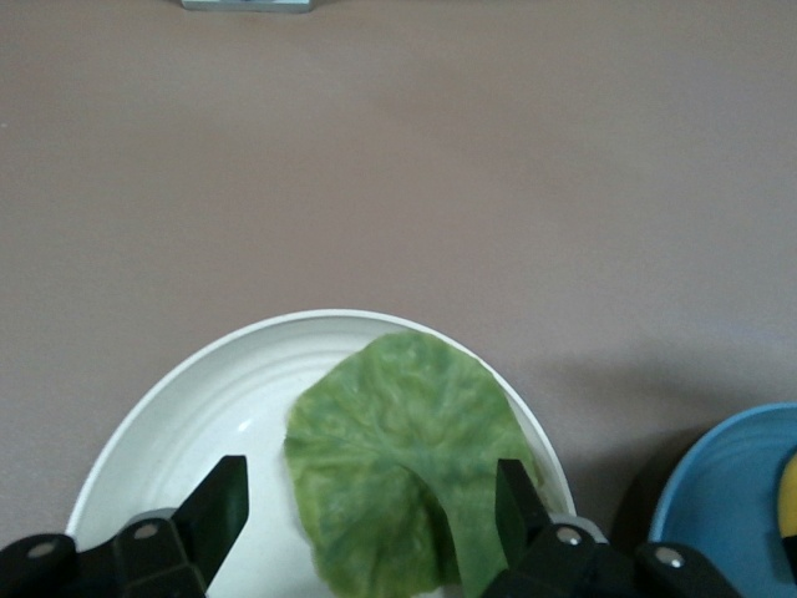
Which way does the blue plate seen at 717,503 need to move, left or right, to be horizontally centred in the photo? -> left
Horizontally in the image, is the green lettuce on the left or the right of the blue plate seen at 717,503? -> left
